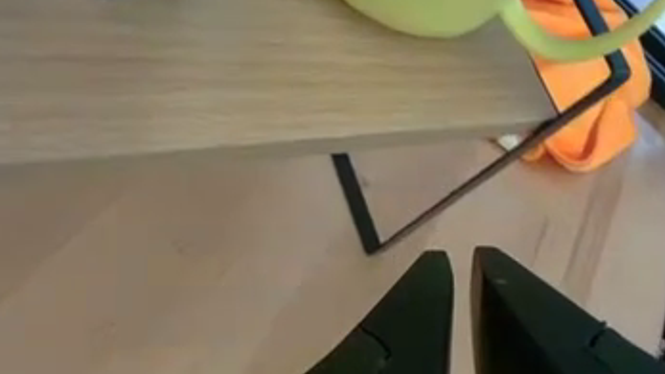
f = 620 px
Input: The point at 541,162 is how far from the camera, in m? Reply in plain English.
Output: The point at 541,162 sits 0.444 meters from the camera.
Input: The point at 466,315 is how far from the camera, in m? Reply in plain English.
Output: The point at 466,315 sits 0.353 meters from the camera.
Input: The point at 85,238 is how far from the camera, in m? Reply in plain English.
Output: The point at 85,238 sits 0.283 meters from the camera.
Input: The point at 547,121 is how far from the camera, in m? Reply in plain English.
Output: The point at 547,121 sits 0.227 meters from the camera.
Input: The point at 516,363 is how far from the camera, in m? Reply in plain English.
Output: The point at 516,363 sits 0.072 meters from the camera.
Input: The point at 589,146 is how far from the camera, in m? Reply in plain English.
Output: The point at 589,146 sits 0.438 meters from the camera.
